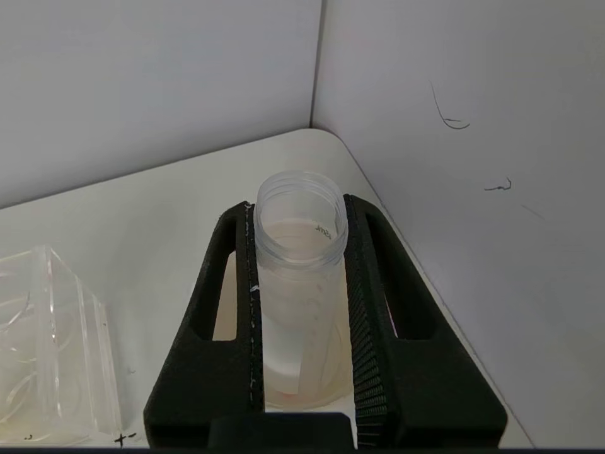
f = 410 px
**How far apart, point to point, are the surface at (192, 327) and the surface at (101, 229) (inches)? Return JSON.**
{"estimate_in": 7.7}

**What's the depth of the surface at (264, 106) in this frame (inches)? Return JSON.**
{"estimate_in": 12.8}

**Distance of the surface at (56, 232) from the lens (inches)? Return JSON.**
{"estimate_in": 10.6}

